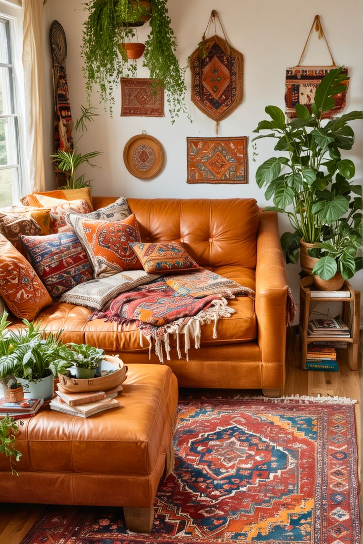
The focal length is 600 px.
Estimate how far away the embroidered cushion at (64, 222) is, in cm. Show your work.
Endpoints: (50, 211), (90, 211)
Actual size ≈ 24.6 cm
Size in pixels = 90 - 50 = 40 px
Distance = focal length · actual size / size in pixels = 600 · 24.6 / 40 = 369.0 cm
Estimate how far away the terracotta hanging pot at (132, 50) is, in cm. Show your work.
Endpoints: (120, 49), (145, 49)
Actual size ≈ 16.2 cm
Size in pixels = 145 - 120 = 25 px
Distance = focal length · actual size / size in pixels = 600 · 16.2 / 25 = 388.8 cm
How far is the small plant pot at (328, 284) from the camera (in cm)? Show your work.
Endpoints: (314, 284), (344, 280)
Actual size ≈ 18.0 cm
Size in pixels = √((344 - 314)² + (284 - 280)²) = 30 px
Distance = focal length · actual size / size in pixels = 600 · 18.0 / 30 = 360.0 cm
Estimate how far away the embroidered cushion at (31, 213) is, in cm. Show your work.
Endpoints: (5, 211), (50, 217)
Actual size ≈ 26.5 cm
Size in pixels = √((50 - 5)² + (217 - 211)²) = 45 px
Distance = focal length · actual size / size in pixels = 600 · 26.5 / 45 = 353.3 cm
